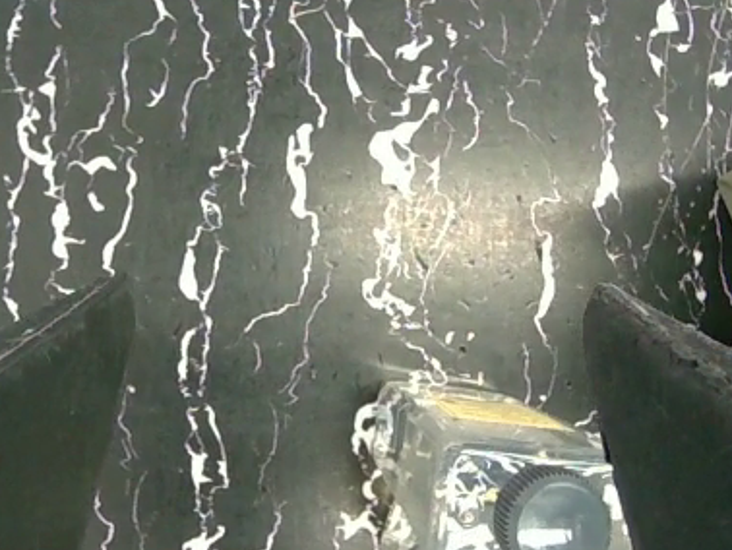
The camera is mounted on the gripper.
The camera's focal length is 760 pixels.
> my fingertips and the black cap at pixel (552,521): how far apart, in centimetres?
13.5 centimeters
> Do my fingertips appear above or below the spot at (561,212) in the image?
below
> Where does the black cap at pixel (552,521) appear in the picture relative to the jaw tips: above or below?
below
